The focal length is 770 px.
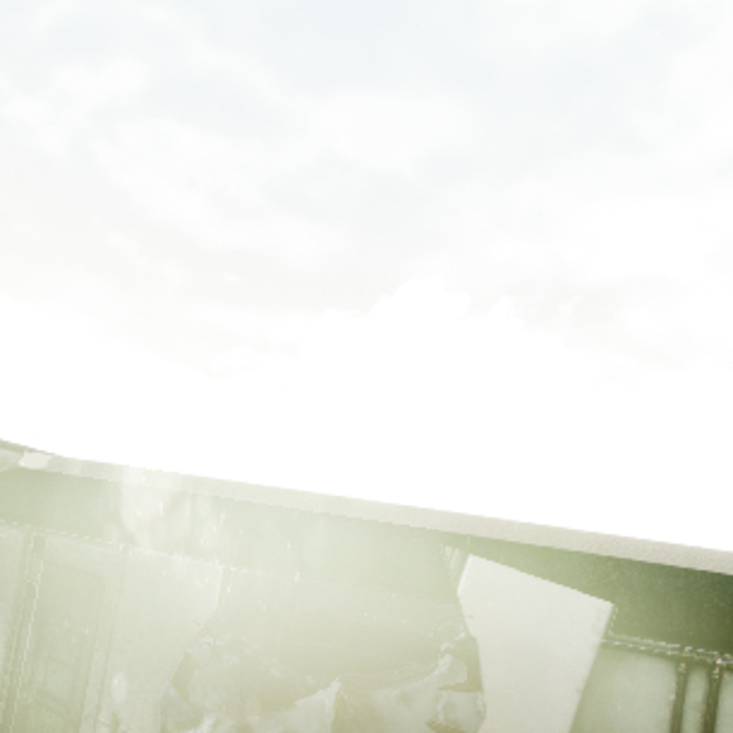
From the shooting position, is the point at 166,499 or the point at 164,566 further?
the point at 166,499

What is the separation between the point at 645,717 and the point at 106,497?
597cm

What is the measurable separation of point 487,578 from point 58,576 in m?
4.42

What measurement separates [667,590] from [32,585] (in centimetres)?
639

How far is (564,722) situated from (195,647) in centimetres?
562

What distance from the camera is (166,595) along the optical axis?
20.6 feet

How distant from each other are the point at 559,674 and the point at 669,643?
38.5 inches

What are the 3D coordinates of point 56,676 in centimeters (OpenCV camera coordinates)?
(-318, 322, 713)

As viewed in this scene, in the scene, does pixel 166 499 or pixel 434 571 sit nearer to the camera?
pixel 434 571

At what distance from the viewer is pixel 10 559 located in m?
7.90

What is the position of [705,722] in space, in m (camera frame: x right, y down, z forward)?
(2.63, 2.85, 6.09)

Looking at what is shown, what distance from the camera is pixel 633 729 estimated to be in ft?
20.2

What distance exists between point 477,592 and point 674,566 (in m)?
2.19

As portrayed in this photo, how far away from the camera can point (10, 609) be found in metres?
7.73

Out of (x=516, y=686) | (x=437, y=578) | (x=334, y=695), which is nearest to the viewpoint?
(x=516, y=686)

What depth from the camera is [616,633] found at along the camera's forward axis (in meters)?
6.65

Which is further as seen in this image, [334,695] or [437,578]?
[334,695]

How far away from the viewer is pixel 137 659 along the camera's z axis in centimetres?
624

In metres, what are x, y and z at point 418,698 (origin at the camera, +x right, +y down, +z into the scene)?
(0.55, 3.59, 7.89)

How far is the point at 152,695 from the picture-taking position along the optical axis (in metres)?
6.03

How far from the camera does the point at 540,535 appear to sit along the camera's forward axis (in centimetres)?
801

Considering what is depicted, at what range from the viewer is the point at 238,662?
9.69 m

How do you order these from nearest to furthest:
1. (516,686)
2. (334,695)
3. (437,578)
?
(516,686) → (437,578) → (334,695)
